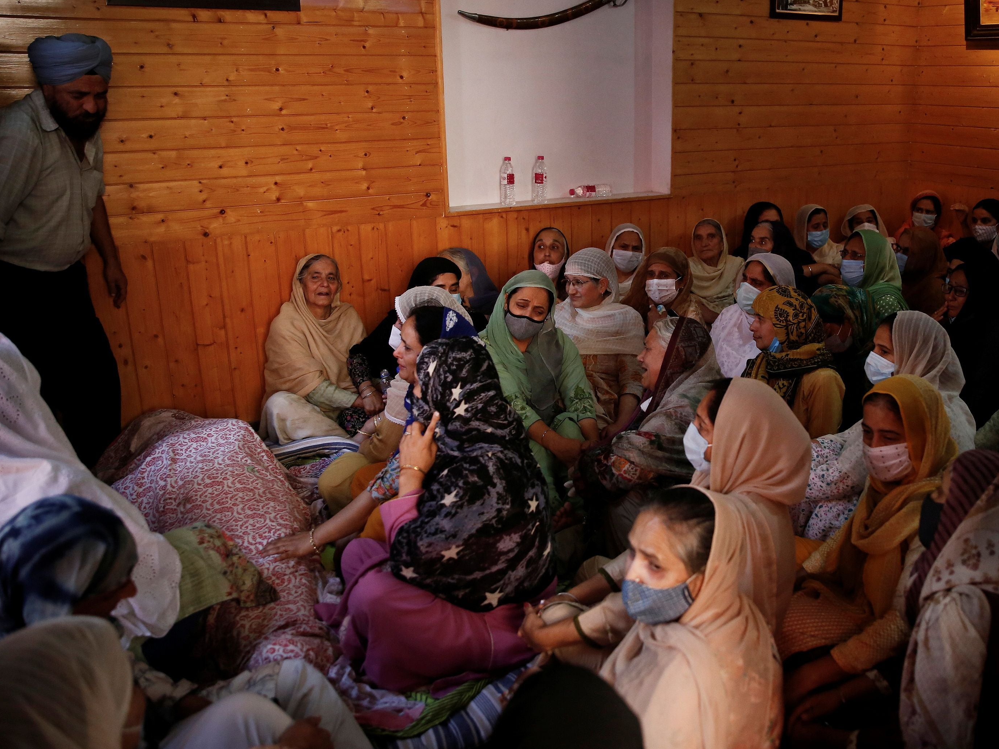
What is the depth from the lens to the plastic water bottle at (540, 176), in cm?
537.1
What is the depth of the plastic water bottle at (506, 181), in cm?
523.4
